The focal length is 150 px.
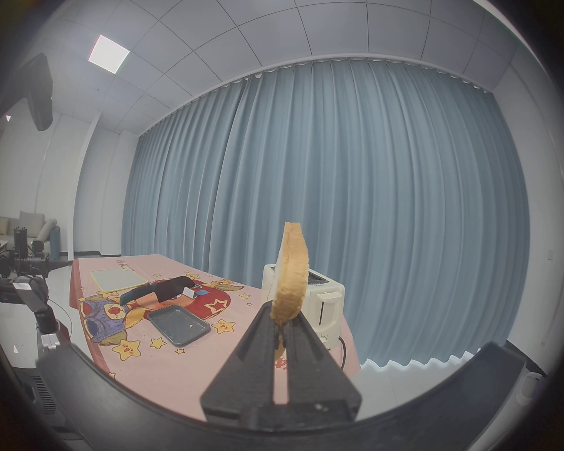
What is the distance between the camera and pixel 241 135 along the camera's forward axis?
1.339 m

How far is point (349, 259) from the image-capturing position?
0.961 m

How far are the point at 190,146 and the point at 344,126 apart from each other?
5.614 ft

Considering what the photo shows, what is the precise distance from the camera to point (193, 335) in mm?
266

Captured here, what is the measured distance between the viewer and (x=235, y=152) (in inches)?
52.14

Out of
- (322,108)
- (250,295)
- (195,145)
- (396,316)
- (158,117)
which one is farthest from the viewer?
(158,117)

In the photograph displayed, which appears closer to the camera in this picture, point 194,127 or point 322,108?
point 322,108

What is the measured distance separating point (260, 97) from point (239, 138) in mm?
522

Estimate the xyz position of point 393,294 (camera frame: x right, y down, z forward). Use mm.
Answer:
(762, 474, 851)

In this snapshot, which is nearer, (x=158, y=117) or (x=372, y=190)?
(x=372, y=190)

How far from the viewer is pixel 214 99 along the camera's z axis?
1536 mm

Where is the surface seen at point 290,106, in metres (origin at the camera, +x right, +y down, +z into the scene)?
(0.072, -1.044, 1.137)

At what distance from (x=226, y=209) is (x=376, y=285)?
1.335 m

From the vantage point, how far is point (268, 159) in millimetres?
1201

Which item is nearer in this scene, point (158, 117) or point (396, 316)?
point (396, 316)

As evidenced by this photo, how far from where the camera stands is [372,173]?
36.96 inches

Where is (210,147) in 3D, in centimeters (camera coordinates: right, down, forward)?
(-76.9, -82.6, 143.4)

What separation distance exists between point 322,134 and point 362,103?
45.9 centimetres

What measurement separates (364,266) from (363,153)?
780 millimetres

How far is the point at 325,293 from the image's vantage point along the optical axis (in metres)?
0.275

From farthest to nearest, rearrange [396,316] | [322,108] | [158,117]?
[158,117] > [322,108] > [396,316]

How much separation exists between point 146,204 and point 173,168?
860mm

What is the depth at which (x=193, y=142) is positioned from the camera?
1572 mm
